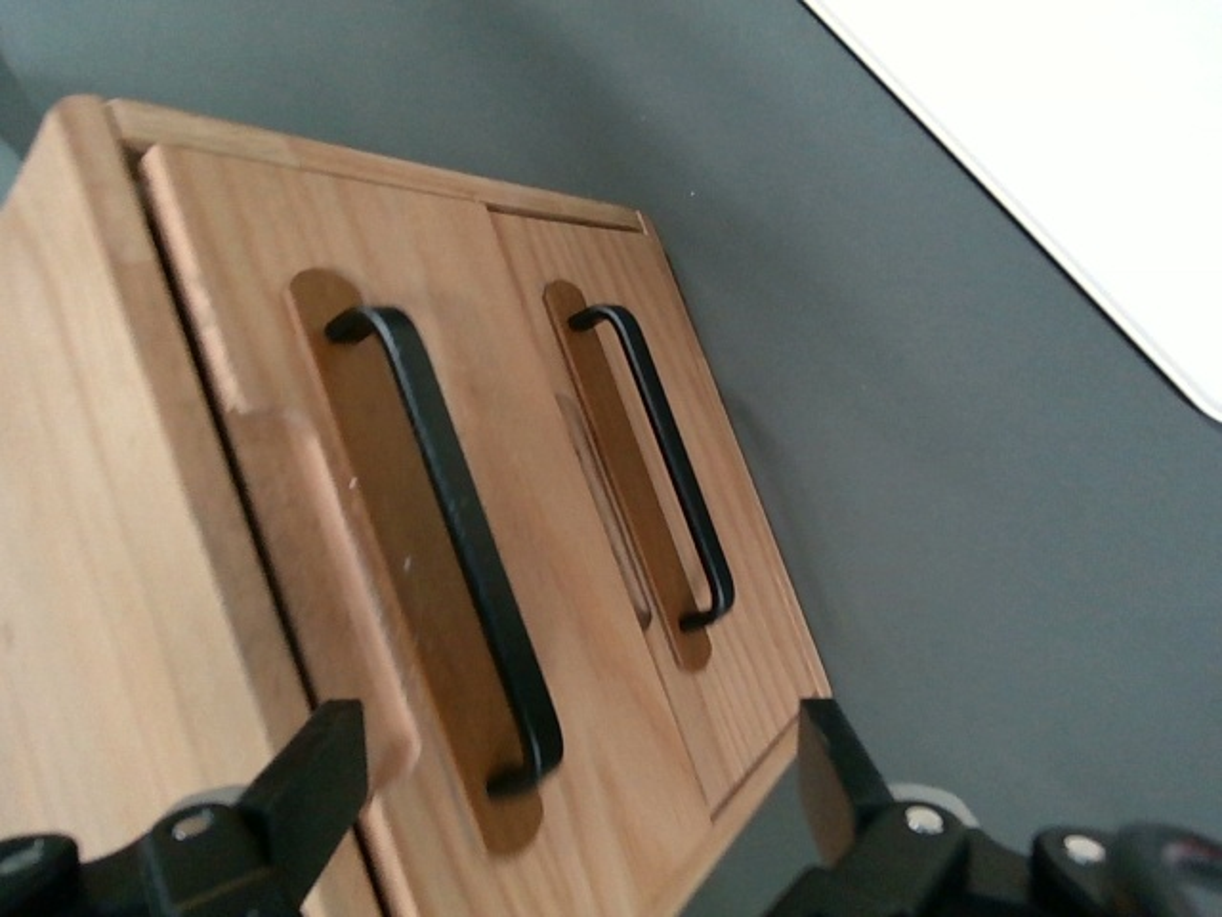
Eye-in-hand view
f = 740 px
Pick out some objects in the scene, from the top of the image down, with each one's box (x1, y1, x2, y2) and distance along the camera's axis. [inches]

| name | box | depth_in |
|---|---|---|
| white panel | [804, 0, 1222, 420] | 13.5 |
| wooden cabinet | [0, 99, 827, 915] | 9.1 |

